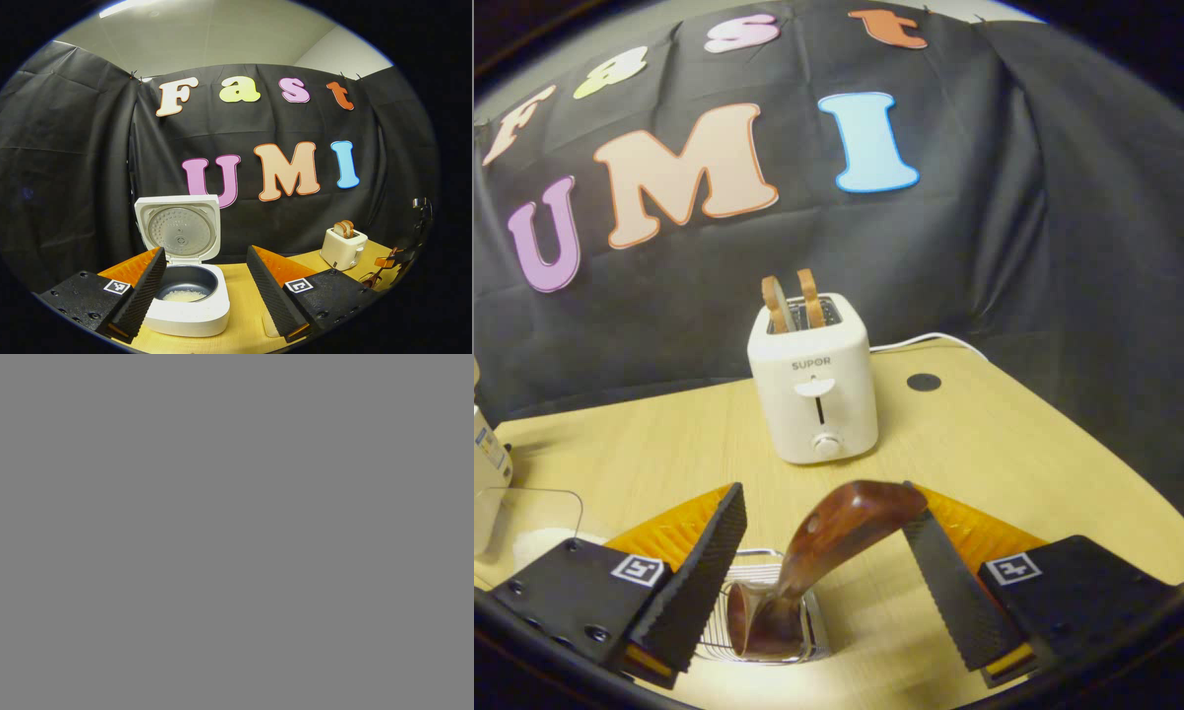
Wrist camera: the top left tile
Query: Estimate depth: pixel (x=178, y=192). (in cm)
Result: roughly 76.6 centimetres
Query: Estimate depth: pixel (x=305, y=210). (in cm)
Result: roughly 73.1 centimetres
Query: Estimate depth: pixel (x=318, y=179). (in cm)
Result: roughly 73.4 centimetres
Query: Estimate depth: pixel (x=110, y=129). (in cm)
Result: roughly 57.5 centimetres
Query: Estimate depth: pixel (x=172, y=111). (in cm)
Result: roughly 81.7 centimetres
